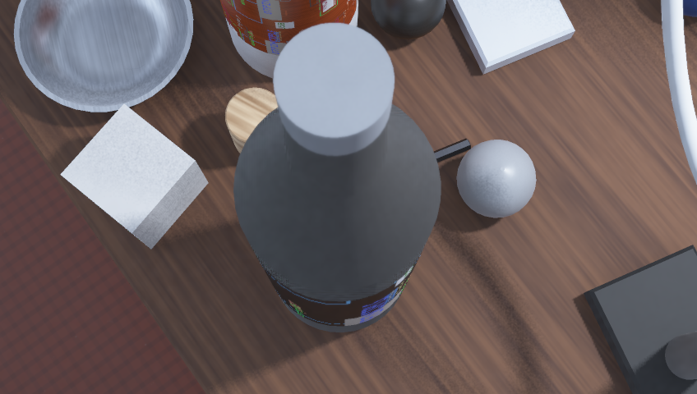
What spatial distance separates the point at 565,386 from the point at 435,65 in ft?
0.644

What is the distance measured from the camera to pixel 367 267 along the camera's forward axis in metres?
0.329

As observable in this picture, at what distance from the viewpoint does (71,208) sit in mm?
1233

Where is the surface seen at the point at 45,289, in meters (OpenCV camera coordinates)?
(-0.387, 0.118, 1.210)

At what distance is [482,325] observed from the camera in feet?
1.708

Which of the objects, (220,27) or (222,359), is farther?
(220,27)

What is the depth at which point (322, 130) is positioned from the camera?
0.231m

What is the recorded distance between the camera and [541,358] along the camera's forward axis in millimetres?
517

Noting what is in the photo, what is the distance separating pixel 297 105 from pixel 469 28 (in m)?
0.330

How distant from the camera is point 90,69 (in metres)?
0.548

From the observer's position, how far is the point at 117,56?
550mm

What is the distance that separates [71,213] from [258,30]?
81.7cm

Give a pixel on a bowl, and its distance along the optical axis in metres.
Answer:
(102, 48), 0.551 metres

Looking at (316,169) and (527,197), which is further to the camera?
(527,197)

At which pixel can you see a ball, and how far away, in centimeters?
[496, 178], 49.5 centimeters

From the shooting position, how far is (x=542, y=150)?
54.3 centimetres

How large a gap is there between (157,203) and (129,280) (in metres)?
0.064

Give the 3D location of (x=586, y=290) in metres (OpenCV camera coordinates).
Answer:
(0.132, 0.052, 0.525)
